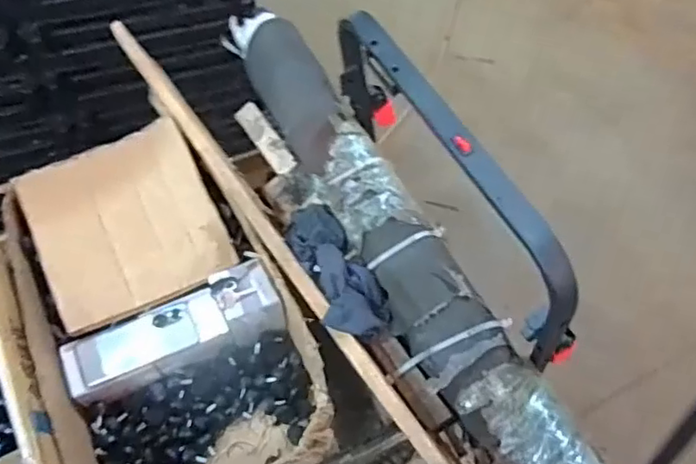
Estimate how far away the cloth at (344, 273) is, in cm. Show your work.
Opposite edges: (307, 205), (368, 339)
Physical size ≈ 20.0 cm
Size in the image = √((368 - 307)² + (339 - 205)²) = 147 px
Focal length ≈ 600 px
Depth = focal length × physical size / size in the image = 600 × 20.0 / 147 = 81.6 cm
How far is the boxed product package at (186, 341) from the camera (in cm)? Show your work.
Opposite edges: (64, 378), (276, 290)
Physical size ≈ 33.1 cm
Size in the image = √((276 - 64)² + (378 - 290)²) = 230 px
Depth = focal length × physical size / size in the image = 600 × 33.1 / 230 = 86.3 cm
